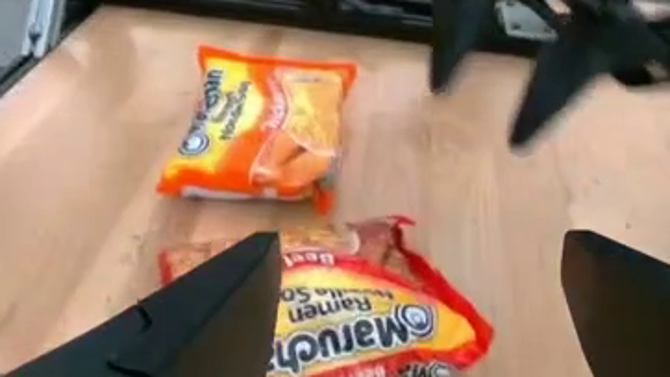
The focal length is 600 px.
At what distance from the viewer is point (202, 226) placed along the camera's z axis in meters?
0.365

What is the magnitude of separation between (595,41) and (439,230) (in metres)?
0.155

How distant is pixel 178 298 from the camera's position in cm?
7.8

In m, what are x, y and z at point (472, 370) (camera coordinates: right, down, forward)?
(0.069, 0.090, 0.300)

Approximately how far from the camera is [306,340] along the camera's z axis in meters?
0.261

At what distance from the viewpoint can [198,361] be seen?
70 mm

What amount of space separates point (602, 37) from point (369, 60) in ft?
0.958

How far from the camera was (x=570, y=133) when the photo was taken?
1.519ft

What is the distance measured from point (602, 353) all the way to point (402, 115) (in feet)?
1.268

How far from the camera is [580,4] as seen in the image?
0.896 ft

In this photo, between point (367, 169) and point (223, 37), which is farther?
point (223, 37)

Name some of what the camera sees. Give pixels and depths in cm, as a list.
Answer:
- red packet [343,324]: 26.5 cm

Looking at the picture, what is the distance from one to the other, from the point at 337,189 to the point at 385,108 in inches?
4.33

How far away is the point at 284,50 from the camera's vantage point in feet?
1.760

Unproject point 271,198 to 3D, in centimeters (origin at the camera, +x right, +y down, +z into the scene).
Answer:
(-4.0, 0.6, 38.4)

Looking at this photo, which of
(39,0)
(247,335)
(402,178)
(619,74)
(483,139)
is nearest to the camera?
(247,335)

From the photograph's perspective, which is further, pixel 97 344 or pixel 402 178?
pixel 402 178

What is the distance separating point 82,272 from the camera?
1.092ft
